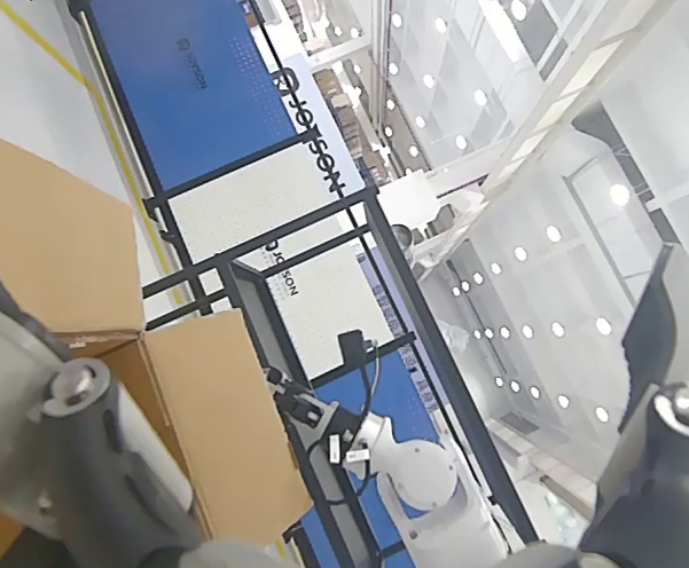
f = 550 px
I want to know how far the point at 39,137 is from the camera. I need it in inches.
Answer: 90.0 inches.
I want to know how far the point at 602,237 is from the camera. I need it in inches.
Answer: 240.1 inches.
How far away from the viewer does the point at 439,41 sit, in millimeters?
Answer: 6139 millimeters.
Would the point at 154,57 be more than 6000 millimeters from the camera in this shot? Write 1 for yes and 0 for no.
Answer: 0
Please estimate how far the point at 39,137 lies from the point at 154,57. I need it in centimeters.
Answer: 133.3 centimeters.
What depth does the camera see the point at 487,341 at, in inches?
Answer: 293.7 inches.
